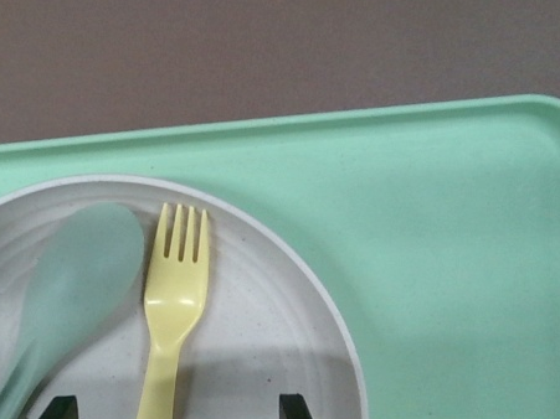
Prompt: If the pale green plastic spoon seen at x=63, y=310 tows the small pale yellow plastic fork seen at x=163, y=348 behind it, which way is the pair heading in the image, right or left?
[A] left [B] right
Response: [A]

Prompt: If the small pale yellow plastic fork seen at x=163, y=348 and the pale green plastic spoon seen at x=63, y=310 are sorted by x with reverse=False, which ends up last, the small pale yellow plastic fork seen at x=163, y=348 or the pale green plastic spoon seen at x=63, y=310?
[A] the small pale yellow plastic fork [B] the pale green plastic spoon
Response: [A]

